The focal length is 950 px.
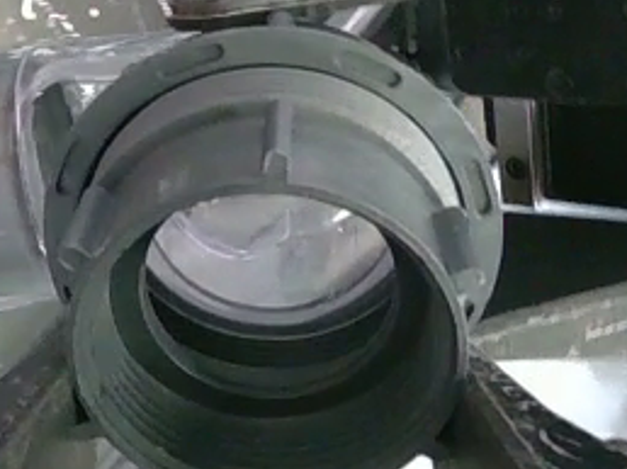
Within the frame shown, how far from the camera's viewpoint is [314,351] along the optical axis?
0.144 metres

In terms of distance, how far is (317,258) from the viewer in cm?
14.7

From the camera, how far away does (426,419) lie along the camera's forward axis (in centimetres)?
12.7

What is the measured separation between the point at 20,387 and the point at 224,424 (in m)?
0.034

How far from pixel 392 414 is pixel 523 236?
0.244ft

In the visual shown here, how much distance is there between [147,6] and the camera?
1.388 feet

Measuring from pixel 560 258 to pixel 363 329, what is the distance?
5.7cm

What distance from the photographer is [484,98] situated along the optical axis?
0.226 metres

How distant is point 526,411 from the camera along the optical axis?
0.109m

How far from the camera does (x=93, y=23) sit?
1.314 ft

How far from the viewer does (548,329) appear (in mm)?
171

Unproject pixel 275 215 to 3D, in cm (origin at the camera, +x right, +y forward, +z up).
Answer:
(-0.6, 14.6, 0.3)

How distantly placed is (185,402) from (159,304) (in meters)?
0.016

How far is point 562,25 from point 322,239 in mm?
79

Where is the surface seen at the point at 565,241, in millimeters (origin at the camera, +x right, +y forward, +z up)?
(50, 190, -1)

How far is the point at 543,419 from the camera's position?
10.6 centimetres

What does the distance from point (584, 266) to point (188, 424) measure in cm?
8.4

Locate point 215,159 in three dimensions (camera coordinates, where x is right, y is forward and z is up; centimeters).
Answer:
(-1.2, 11.5, 0.9)
